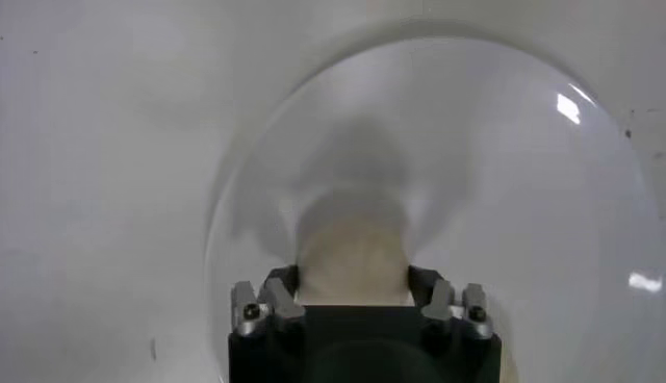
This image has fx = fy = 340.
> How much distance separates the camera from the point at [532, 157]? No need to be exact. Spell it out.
twenty-four centimetres
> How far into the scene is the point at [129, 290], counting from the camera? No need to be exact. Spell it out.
twenty-three centimetres
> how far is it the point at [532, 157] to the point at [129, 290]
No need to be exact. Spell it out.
thirty centimetres
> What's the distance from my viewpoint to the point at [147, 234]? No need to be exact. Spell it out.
twenty-three centimetres
